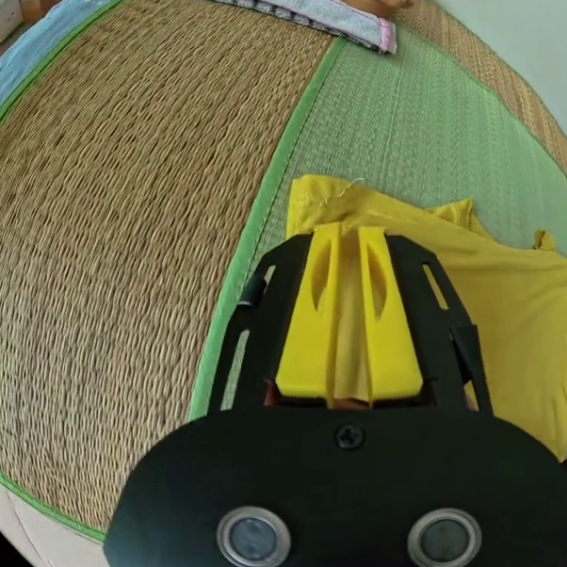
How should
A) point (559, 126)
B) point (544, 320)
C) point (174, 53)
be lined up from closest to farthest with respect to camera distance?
point (174, 53) < point (544, 320) < point (559, 126)

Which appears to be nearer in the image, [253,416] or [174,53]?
[253,416]

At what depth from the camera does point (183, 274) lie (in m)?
0.201

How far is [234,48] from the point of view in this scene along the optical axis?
0.228 meters

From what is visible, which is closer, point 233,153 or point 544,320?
point 233,153

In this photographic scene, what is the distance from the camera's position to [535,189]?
1.188 ft

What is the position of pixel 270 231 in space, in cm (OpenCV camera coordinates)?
(-1.1, -4.3, 22.1)

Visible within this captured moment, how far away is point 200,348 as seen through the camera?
0.199 metres

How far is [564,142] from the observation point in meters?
0.491

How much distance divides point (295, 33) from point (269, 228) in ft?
0.921

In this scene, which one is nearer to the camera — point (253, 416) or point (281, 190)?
point (253, 416)

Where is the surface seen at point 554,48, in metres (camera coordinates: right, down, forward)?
(0.767, -0.686, 0.272)

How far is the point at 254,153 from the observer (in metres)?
0.226

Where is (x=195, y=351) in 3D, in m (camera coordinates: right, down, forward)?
(-0.067, 0.052, 0.198)

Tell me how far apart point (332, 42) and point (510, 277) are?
1.391 ft

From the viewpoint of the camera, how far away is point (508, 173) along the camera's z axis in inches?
13.21

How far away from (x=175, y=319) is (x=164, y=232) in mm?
67

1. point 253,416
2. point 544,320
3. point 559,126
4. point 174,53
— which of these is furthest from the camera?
point 559,126

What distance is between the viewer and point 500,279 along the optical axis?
26.6 cm

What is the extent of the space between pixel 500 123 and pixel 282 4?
0.489m

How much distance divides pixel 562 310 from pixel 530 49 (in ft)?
2.617

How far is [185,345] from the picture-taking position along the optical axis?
19.6 centimetres

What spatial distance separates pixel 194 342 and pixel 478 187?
1.366ft
